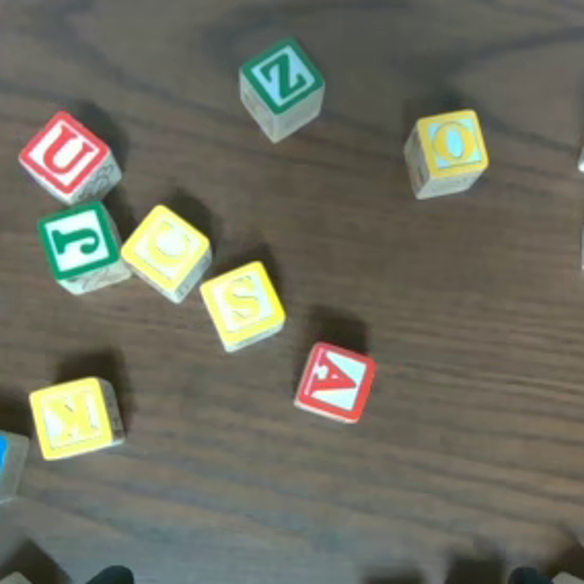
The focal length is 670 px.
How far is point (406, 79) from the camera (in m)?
0.35
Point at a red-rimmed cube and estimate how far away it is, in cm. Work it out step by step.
Position in the image: (334, 383)
Opposite edges: (325, 416), (347, 350)
Span in pixels = sqrt((347 - 325)^2 + (416 - 350)^2) = 70 px
Actual span: about 3.1 cm
Distance from the camera = focal length * actual span / span in pixels = 670 * 3.1 / 70 = 29.7 cm
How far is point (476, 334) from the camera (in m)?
0.34
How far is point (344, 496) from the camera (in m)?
0.32
